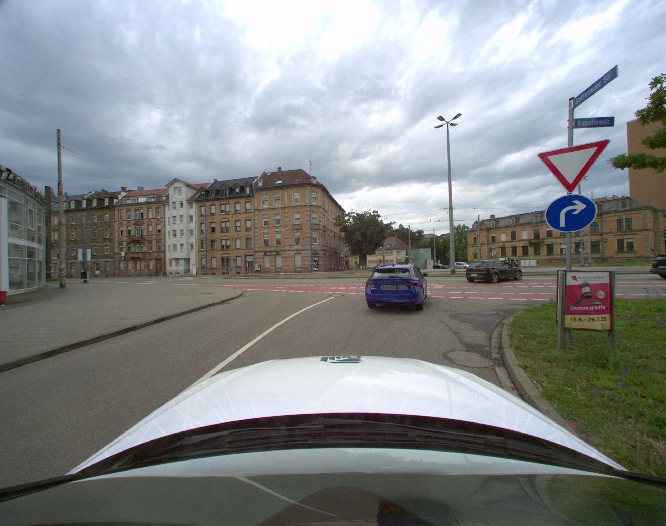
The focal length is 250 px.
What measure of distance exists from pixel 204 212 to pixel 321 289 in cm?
4167

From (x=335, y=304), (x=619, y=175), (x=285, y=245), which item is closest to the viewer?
(x=619, y=175)

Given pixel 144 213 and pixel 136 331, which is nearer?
pixel 136 331

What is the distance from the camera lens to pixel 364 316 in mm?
6945

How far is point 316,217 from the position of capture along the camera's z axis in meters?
44.4

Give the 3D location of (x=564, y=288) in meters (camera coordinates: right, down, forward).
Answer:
(10.61, 1.24, 11.68)

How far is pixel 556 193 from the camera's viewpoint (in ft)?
14.3

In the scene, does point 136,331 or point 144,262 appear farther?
point 144,262

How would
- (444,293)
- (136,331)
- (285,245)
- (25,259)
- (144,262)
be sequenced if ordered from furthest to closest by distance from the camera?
1. (144,262)
2. (285,245)
3. (25,259)
4. (444,293)
5. (136,331)

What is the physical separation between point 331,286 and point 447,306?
9.13 m

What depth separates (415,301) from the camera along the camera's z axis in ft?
22.9

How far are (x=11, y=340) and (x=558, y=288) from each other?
18.6 m

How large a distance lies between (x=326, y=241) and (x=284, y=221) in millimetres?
8779

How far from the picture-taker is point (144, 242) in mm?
50601

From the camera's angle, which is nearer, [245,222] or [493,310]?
[493,310]

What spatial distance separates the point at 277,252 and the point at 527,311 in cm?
4115

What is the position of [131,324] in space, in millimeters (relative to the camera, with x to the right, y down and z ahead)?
(-5664, 1702, 6839)

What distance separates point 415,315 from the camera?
6928mm

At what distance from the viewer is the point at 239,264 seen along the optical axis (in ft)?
152

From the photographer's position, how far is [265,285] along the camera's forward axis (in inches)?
802

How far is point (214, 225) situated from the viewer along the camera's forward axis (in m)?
47.4

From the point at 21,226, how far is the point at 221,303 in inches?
607

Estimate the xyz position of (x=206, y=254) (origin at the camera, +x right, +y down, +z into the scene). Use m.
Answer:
(-24.97, -1.27, 47.60)
